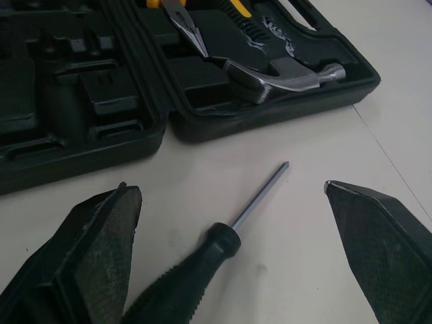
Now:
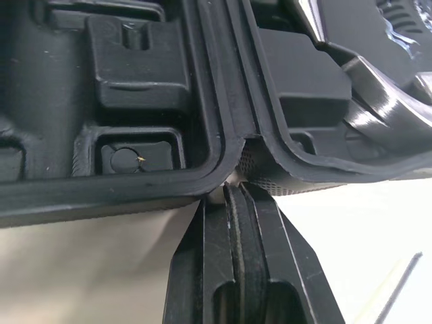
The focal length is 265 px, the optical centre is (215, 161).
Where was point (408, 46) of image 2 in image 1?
[261, 47]
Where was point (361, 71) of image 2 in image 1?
[231, 67]
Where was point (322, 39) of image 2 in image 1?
[207, 56]
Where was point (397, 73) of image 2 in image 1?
[256, 63]
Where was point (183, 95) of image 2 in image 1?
[137, 100]
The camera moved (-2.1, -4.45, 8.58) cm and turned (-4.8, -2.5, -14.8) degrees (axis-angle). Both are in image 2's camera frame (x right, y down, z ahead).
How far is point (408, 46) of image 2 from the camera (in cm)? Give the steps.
Match in image 1: (261, 47)
Lens distortion: small
With the camera's turn undone = (261, 47) rotated by (4.8, 2.5, 14.8) degrees = (307, 37)
Parallax in x = 307 - 408 = -101 px
Pixels from centre = 307 - 215 = 92 px
Depth = (focal length × move right - pixels from centre × move ahead) / parallax = (265 × (-2.1) - 92 × 8.58) / (-101) = (-556.5 - 789.36) / (-101) = -1345.86 / (-101) = 13.3 cm
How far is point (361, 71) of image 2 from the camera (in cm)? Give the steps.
Match in image 1: (231, 67)
Lens distortion: small
With the camera's turn undone = (231, 67) rotated by (4.8, 2.5, 14.8) degrees = (271, 50)
Parallax in x = 271 - 361 = -90 px
Pixels from centre = 271 - 215 = 56 px
Depth = (focal length × move right - pixels from centre × move ahead) / parallax = (265 × (-2.1) - 56 × 8.58) / (-90) = (-556.5 - 480.48) / (-90) = -1036.98 / (-90) = 11.5 cm
